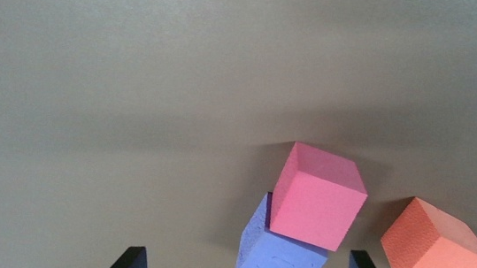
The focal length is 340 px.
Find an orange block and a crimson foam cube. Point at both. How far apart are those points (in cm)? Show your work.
Orange block: pixel (439, 261), depth ≈ 28.7 cm
Crimson foam cube: pixel (319, 193), depth ≈ 26.7 cm
Difference in the image plane ≈ 12.1 cm
Depth difference = 28.7 - 26.7 = 2.0 cm
Straight-line distance = √(difference in the image plane² + depth difference²) = √(12.1² + 2.0²) = 12.3 cm
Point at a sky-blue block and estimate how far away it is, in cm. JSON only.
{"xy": [278, 264], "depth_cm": 29.5}
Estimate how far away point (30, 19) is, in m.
0.282
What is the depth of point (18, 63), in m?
0.297
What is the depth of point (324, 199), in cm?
26.9
